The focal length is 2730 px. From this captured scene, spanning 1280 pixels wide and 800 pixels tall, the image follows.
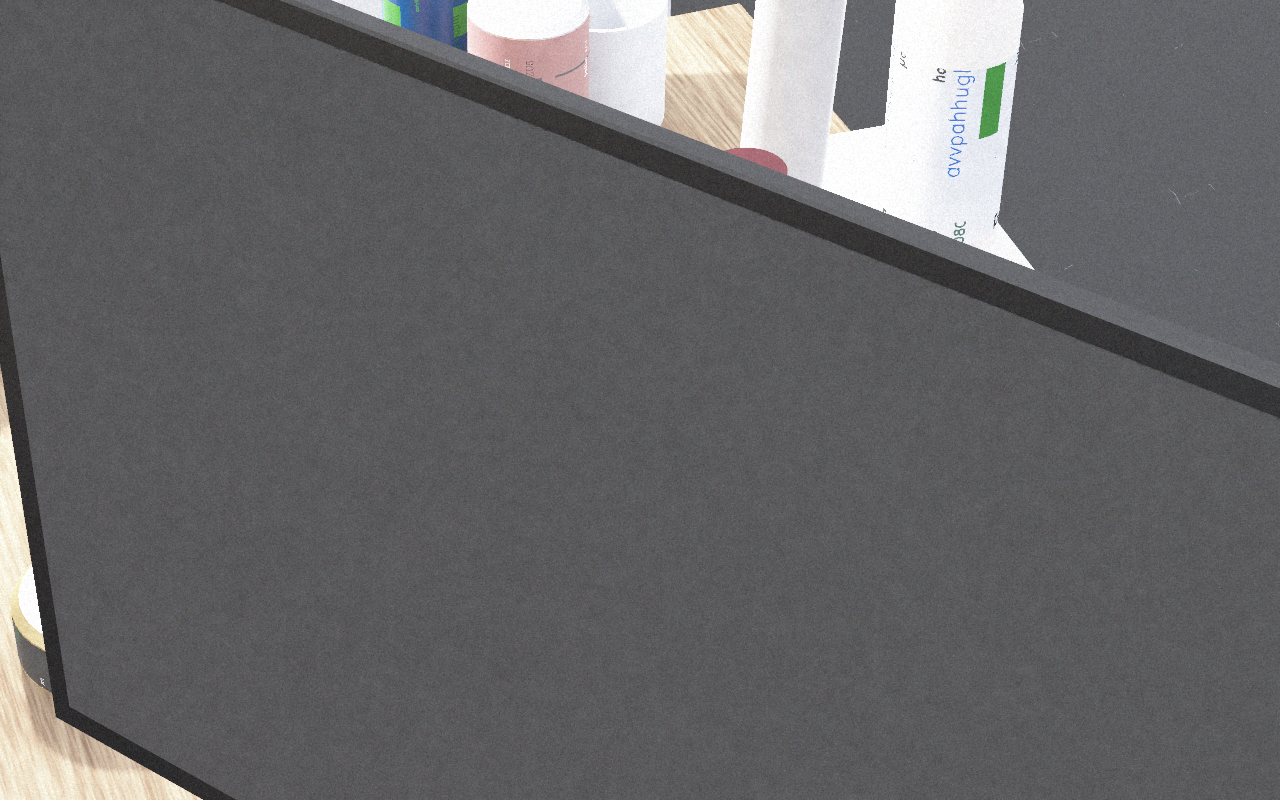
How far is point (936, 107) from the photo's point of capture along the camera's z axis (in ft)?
4.671

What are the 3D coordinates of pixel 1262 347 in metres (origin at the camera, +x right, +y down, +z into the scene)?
(0.656, -0.055, 2.871)

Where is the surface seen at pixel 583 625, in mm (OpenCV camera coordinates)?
(-17, 66, 802)

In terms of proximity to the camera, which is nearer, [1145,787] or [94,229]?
[1145,787]

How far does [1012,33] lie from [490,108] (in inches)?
29.19

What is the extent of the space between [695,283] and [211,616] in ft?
0.939

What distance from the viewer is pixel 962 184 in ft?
4.764

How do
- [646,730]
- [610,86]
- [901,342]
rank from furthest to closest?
1. [610,86]
2. [646,730]
3. [901,342]

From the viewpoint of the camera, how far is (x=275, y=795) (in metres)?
0.952

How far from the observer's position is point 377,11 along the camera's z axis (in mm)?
1766

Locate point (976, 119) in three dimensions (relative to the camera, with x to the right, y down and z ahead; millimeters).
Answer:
(176, -147, 1428)

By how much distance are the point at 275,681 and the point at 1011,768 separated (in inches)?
11.42

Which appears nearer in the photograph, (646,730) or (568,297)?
(568,297)

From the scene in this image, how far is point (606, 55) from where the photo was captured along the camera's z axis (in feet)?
5.043

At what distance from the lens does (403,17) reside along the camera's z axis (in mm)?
1493

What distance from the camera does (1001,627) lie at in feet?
2.303

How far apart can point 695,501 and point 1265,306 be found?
89.93 inches

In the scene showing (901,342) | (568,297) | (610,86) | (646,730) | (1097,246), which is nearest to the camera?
(901,342)

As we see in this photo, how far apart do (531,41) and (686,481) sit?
0.730m

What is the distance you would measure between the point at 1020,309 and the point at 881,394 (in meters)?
0.053

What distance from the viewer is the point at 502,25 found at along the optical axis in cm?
144.1

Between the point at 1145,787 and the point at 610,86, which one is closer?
the point at 1145,787

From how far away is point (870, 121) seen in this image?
10.516 feet
